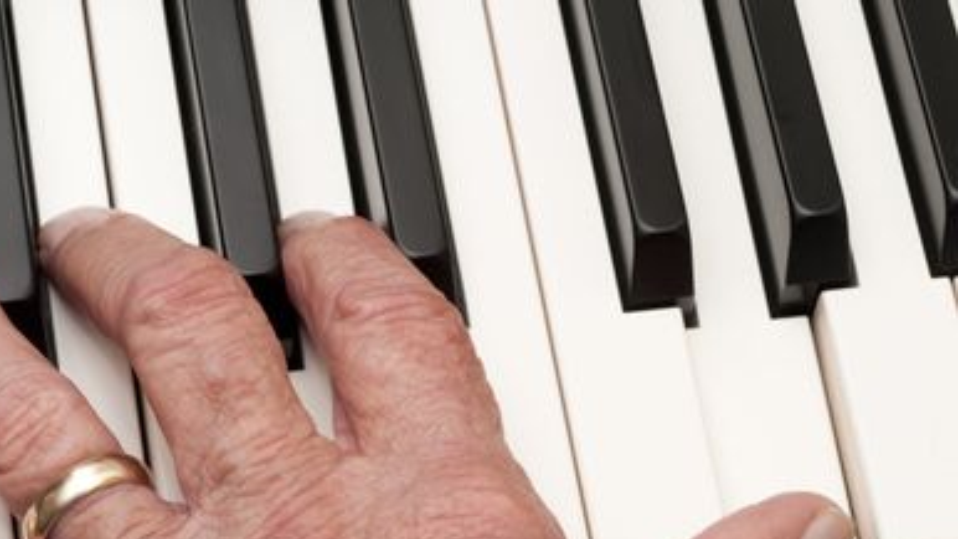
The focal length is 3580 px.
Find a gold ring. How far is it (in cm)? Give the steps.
Position in the image: (75, 493)
Edges: (23, 535), (132, 458)
Span in pixels = sqrt((132 - 23)**2 + (535 - 458)**2) = 133 px
Actual span ~ 2.1 cm
Distance = focal length * actual span / span in pixels = 3580 * 2.1 / 133 = 56.5 cm
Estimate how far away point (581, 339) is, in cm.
59.3
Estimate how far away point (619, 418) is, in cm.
58.7
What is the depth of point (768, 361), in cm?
59.6
